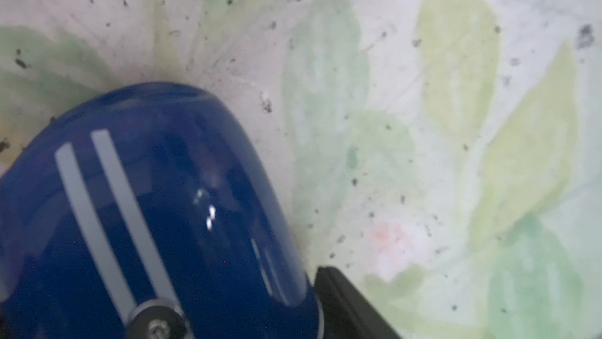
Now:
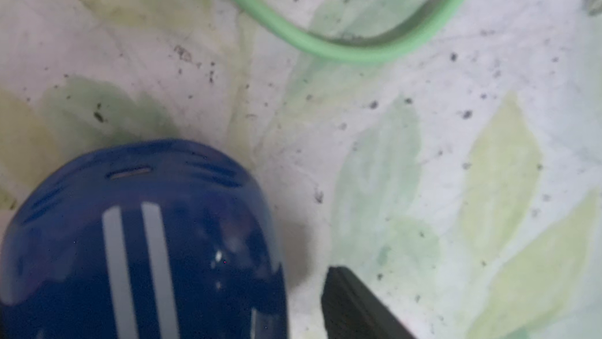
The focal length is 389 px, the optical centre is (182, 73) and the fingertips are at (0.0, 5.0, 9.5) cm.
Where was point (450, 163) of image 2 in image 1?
[398, 43]
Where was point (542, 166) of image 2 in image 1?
[499, 27]
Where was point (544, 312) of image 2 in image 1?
[549, 191]
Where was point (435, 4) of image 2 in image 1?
out of view
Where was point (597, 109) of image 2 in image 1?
out of view
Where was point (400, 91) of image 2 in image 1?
out of view
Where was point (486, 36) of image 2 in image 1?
out of view
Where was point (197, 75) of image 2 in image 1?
[109, 1]
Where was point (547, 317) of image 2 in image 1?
[554, 196]
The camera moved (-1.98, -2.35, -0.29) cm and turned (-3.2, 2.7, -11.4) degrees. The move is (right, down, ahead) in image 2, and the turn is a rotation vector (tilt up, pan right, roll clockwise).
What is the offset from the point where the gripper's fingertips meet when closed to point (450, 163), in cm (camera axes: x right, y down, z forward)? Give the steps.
Match in image 1: (398, 43)
Lens distortion: small
With the camera's turn undone = (398, 43) rotated by (3.2, -2.7, 11.4) degrees = (379, 63)
Shift in y = 63 - 163 = -100 px
Pixels from centre = 63 - 73 = -10 px
Depth = (focal length * move down - pixels from centre * move ahead) / shift = (389 * (-2.35) - (-10) * (-0.29)) / (-100) = (-914.15 - 2.9) / (-100) = -917.05 / (-100) = 9.2 cm
Right of the camera = (x - centre x) * depth / focal length = (450 - 182) * 9.2 / 389 = 6.3 cm
Down from the camera = (y - centre y) * depth / focal length = (163 - 73) * 9.2 / 389 = 2.1 cm
From the fingertips = (right, down, depth) - fingertips = (6.3, 2.1, 9.2) - (0.0, 5.0, 9.5) = (6.3, -2.9, -0.3) cm
Between the fingers? no
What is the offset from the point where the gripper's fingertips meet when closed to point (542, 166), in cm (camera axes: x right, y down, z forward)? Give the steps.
Match in image 1: (499, 27)
Lens distortion: small, but non-square pixels can throw off triangulation
Depth ~ 10.2 cm
Right of the camera ~ 9.5 cm
Down from the camera ~ 2.3 cm
From the fingertips = (right, down, depth) - fingertips = (9.5, 2.3, 10.2) - (0.0, 5.0, 9.5) = (9.5, -2.7, 0.7) cm
Between the fingers? no
